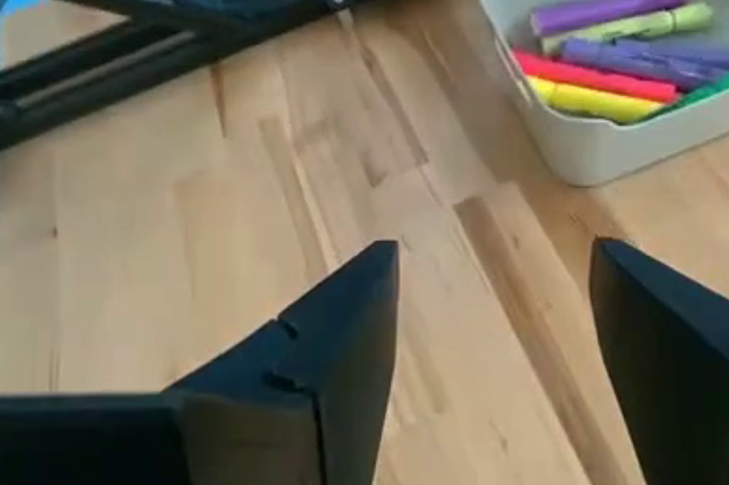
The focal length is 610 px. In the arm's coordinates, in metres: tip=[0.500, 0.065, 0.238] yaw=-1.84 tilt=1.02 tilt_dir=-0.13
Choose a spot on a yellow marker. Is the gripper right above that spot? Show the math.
Yellow marker: pixel (579, 100)
Where the gripper would land: (572, 483)
Offset right in the image: about 0.033 m
Offset up in the image: about 0.221 m
Image right, in the arm's axes = (cos(yaw), sin(yaw)) = (cos(-1.84), sin(-1.84)) = (-0.266, -0.964)
Image up, in the arm's axes = (-sin(yaw), cos(yaw)) = (0.964, -0.266)
Move = offset right * image right + offset up * image up = 0.033 * (-0.266, -0.964) + 0.221 * (0.964, -0.266) = (0.204, -0.091) m
Goal = tip + move = (0.500, 0.065) + (0.204, -0.091) = (0.704, -0.026) m
Length of the move = sqrt(0.204^2 + (-0.091)^2) = 0.223 m
Lined up (within 0.02 m)? 0.223 >= 0.02, so no
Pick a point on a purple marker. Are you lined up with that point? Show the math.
Purple marker: pixel (572, 15)
Where the gripper would land: (572, 483)
Offset right in the image: about 0.037 m
Offset up in the image: about 0.287 m
Image right, in the arm's axes = (cos(yaw), sin(yaw)) = (cos(-1.84), sin(-1.84)) = (-0.266, -0.964)
Image up, in the arm's axes = (-sin(yaw), cos(yaw)) = (0.964, -0.266)
Move = offset right * image right + offset up * image up = 0.037 * (-0.266, -0.964) + 0.287 * (0.964, -0.266) = (0.267, -0.112) m
Goal = tip + move = (0.500, 0.065) + (0.267, -0.112) = (0.767, -0.047) m
Length of the move = sqrt(0.267^2 + (-0.112)^2) = 0.290 m
Lined up (within 0.02 m)? 0.290 >= 0.02, so no
